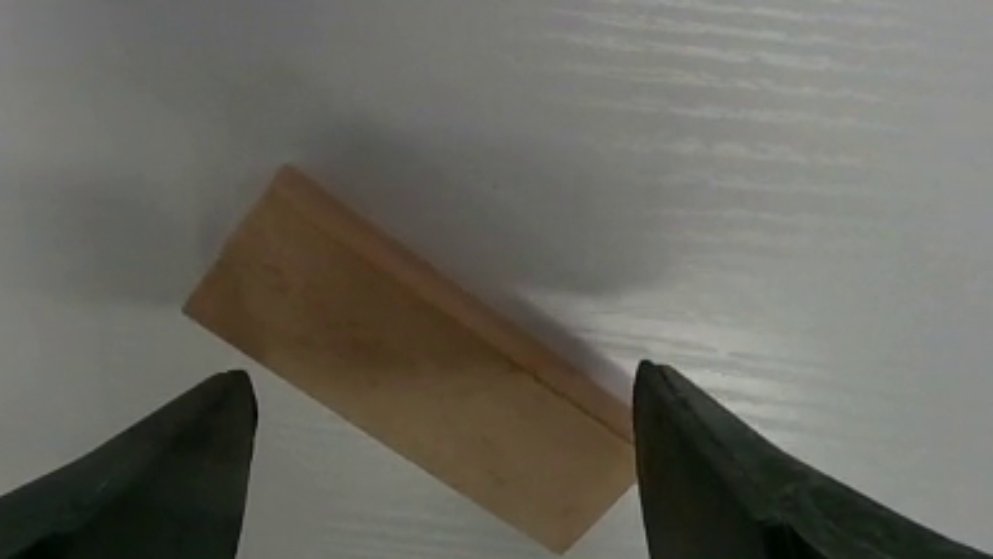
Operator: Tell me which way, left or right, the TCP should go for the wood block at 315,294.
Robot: Left.
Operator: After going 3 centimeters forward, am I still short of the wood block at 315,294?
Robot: Nope.
